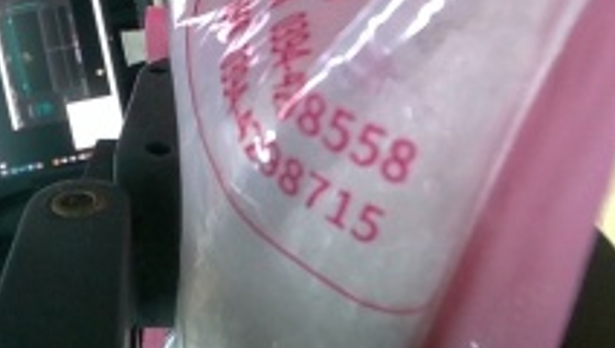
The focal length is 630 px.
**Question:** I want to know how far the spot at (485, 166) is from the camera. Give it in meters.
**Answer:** It's 0.062 m away.

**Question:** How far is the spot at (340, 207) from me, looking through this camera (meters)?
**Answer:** 0.066 m, roughly.

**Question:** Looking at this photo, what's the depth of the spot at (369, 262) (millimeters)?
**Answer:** Its depth is about 66 mm.

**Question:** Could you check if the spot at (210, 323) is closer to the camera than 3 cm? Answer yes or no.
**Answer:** No.

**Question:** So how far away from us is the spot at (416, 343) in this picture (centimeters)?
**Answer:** Approximately 6.9 cm.

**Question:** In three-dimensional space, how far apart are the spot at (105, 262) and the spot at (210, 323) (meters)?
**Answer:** 0.016 m

